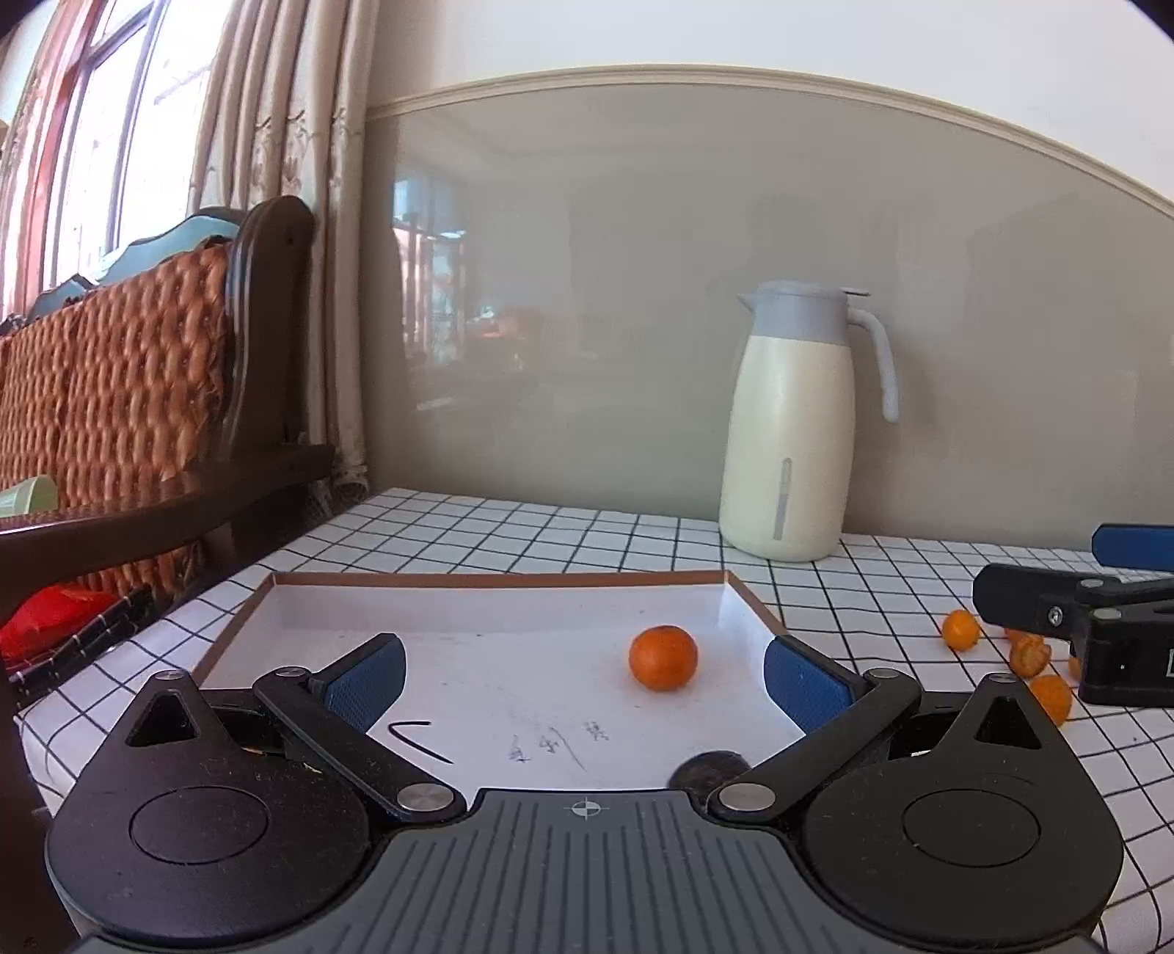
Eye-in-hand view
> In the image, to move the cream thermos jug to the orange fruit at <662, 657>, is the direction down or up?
Down
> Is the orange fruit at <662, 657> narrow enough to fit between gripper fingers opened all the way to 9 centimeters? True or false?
True
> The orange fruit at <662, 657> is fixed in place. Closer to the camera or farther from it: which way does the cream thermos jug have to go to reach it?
Closer
